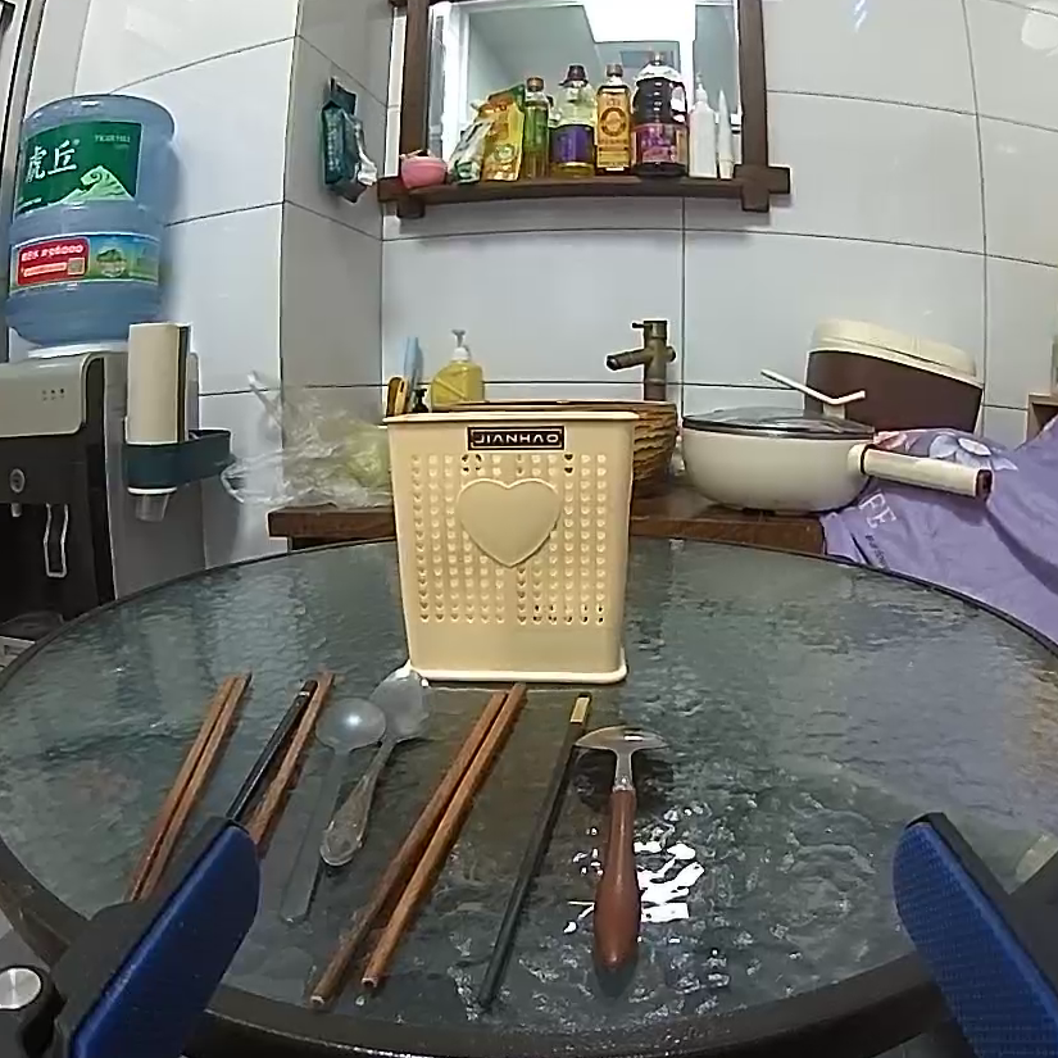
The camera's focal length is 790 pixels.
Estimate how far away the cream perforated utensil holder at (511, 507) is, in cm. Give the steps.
Physical size: about 13.0 cm
Opposite edges: (398, 541), (626, 545)
Apparent size = sqrt((626 - 398)^2 + (545 - 541)^2) = 228 px
Depth = focal length * physical size / apparent size = 790 * 13.0 / 228 = 45.0 cm
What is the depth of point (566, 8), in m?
1.267
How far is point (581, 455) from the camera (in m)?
0.427
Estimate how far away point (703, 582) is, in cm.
71.7
